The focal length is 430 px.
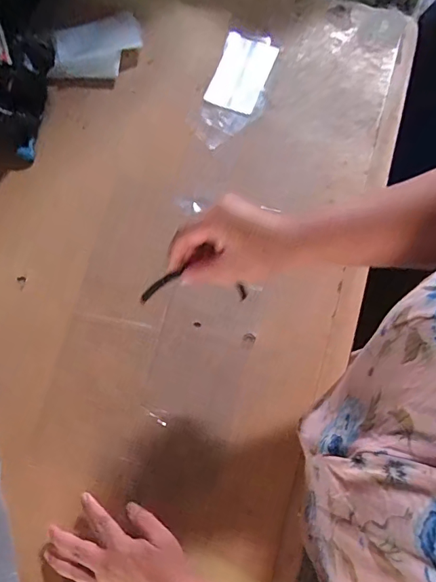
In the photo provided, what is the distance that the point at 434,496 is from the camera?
0.744ft

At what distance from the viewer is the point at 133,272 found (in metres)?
0.554

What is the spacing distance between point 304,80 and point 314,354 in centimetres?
38.8

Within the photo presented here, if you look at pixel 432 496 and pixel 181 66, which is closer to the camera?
pixel 432 496

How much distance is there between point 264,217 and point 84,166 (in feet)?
1.026

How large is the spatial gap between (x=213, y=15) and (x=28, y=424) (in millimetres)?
609

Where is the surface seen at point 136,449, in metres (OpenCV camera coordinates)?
(-0.092, 0.181, 0.453)

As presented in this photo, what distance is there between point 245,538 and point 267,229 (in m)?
0.310

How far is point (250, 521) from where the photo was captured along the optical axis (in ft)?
1.395

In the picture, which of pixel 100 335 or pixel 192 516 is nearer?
pixel 192 516

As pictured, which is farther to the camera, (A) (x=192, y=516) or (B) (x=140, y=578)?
(A) (x=192, y=516)

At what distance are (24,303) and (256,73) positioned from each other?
0.437 meters

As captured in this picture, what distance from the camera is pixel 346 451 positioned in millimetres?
293

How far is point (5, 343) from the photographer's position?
51.4 centimetres

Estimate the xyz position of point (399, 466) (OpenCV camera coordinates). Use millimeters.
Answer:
(110, 108, 248)

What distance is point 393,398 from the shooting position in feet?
0.899

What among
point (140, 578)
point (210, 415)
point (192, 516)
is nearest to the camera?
point (140, 578)

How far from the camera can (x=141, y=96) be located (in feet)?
2.160

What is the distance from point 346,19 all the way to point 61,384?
0.625 m

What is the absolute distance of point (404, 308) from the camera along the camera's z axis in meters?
0.305

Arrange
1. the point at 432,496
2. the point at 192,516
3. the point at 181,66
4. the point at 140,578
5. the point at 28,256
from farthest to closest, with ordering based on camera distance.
the point at 181,66 > the point at 28,256 > the point at 192,516 > the point at 140,578 > the point at 432,496

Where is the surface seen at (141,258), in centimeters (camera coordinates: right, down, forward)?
(-9.7, -2.9, 56.1)

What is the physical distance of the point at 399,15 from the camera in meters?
0.726
